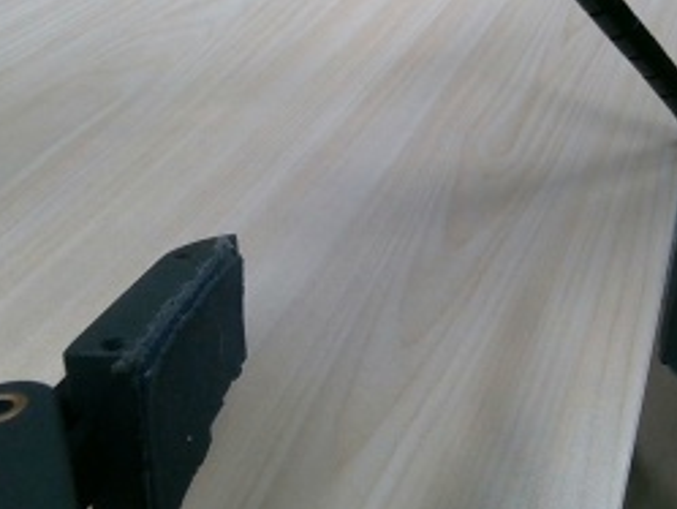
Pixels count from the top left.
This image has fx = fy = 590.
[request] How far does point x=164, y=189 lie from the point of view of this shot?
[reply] About 225 millimeters.
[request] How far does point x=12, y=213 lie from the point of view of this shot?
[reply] About 220 millimeters.
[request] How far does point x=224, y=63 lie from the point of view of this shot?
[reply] About 277 millimeters.
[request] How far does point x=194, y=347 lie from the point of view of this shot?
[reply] About 83 millimeters.
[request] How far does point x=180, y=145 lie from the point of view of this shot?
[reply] About 241 millimeters.
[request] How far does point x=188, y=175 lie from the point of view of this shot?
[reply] About 229 millimeters.
